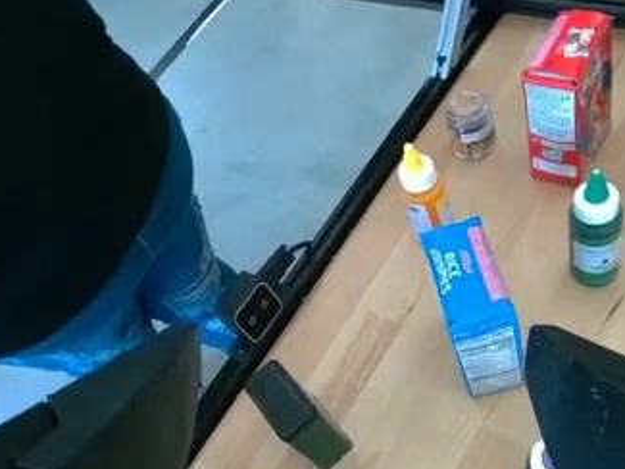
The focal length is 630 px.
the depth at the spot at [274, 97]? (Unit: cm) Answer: roughly 210.8cm
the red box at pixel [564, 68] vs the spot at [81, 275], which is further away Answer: the spot at [81, 275]
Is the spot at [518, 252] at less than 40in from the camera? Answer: yes
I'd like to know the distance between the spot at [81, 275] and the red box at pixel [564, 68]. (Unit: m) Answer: roughly 0.483m
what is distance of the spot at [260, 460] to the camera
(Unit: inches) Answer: roughly 19.4in
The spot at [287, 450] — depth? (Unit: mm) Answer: roughly 489mm
